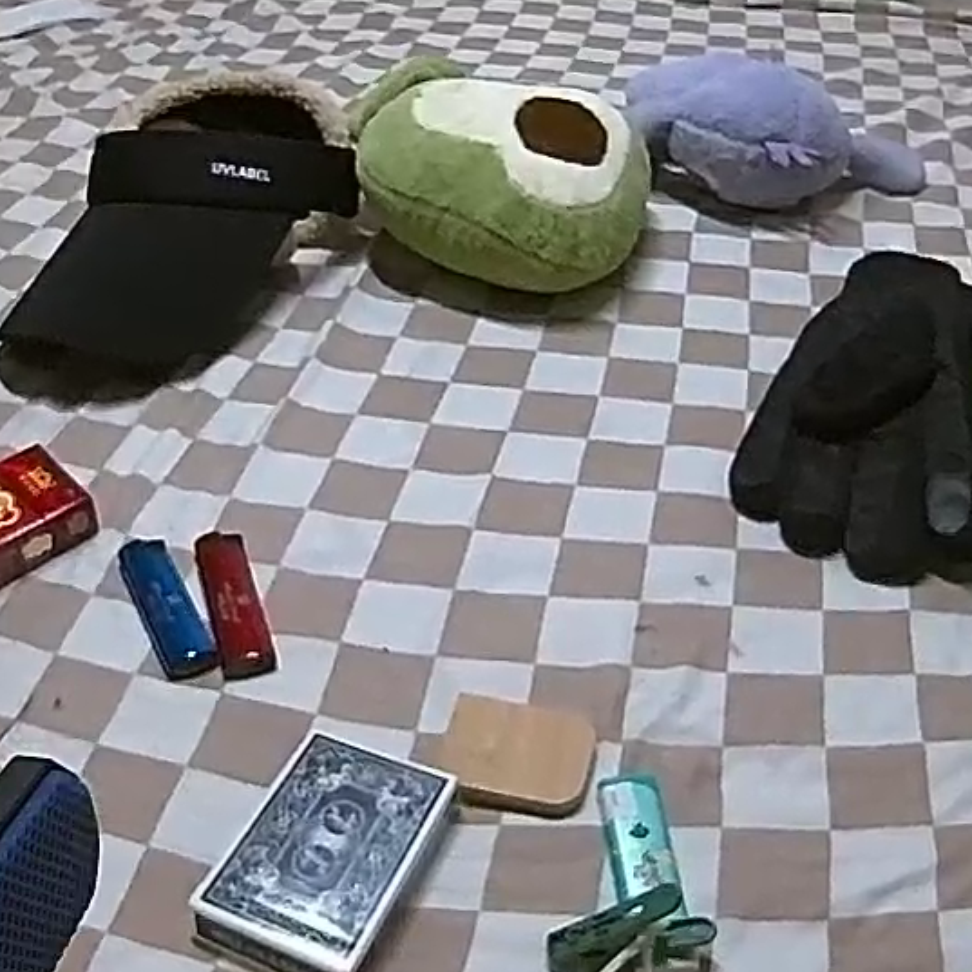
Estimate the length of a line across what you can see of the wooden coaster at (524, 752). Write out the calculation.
Real span ≈ 5.5 cm
Edge pixels: (439, 742), (590, 770)
Span in pixels = √((590 − 439)² + (770 − 742)²) = 154 px
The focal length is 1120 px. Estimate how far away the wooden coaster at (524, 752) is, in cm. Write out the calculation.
Distance = focal length × real span / span in pixels = 1120 × 5.5 / 154 = 40.0 cm
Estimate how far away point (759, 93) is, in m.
0.71
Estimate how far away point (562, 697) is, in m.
0.42
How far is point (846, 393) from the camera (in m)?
0.54
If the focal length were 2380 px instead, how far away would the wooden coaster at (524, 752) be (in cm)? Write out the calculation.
Distance = focal length × real span / span in pixels = 2380 × 5.5 / 154 = 85.0 cm
